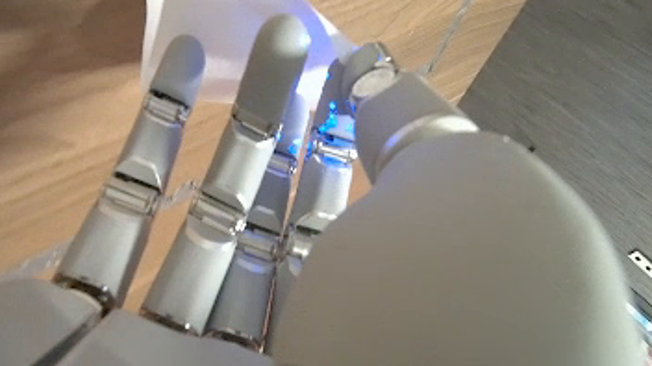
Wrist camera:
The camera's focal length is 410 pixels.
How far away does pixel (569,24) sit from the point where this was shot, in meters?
1.763

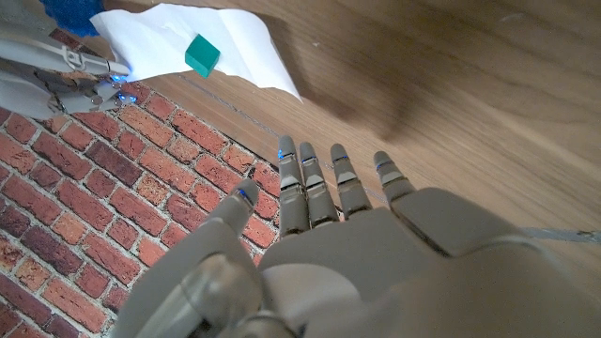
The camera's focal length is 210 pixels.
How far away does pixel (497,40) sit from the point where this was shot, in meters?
0.093

